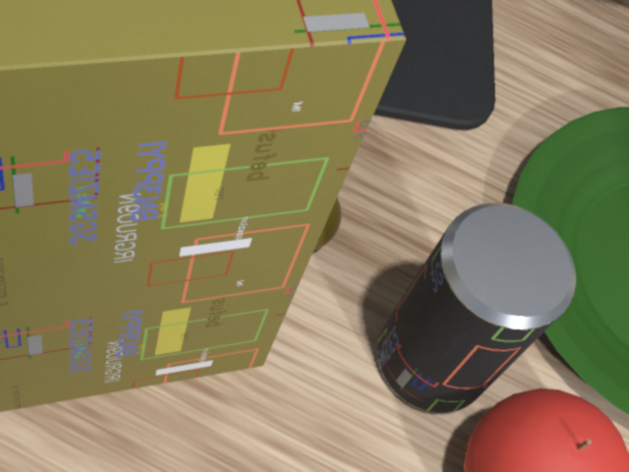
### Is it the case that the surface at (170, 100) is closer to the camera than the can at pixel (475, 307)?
yes

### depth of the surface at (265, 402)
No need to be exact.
533 mm

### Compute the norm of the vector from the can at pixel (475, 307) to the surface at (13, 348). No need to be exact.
205 mm

